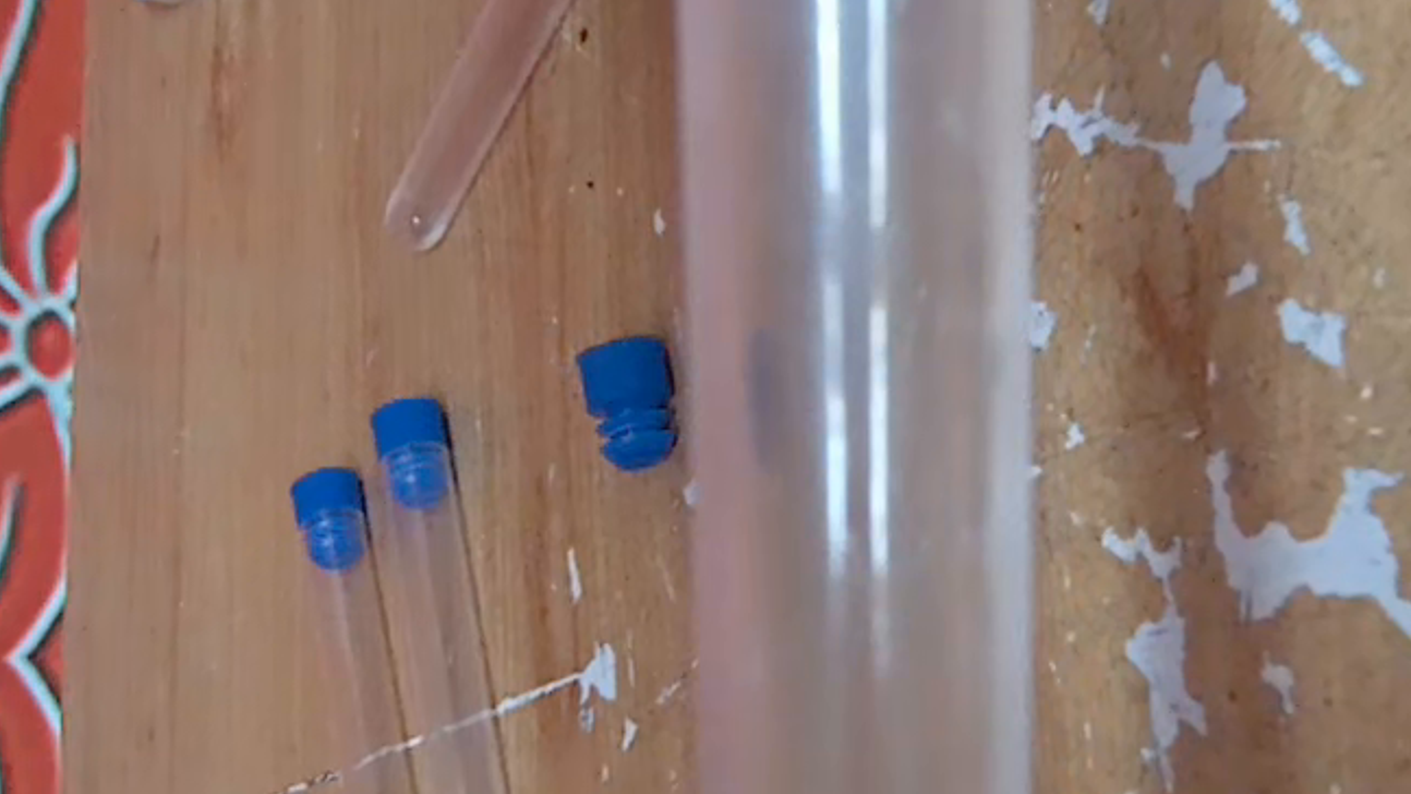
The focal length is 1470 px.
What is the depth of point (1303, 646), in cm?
17.4
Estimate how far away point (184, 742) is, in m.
0.443
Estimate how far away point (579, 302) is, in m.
0.298
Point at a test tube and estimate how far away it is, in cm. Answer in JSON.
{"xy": [461, 773], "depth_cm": 31.7}
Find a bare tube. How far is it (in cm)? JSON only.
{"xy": [838, 511], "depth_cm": 6.6}
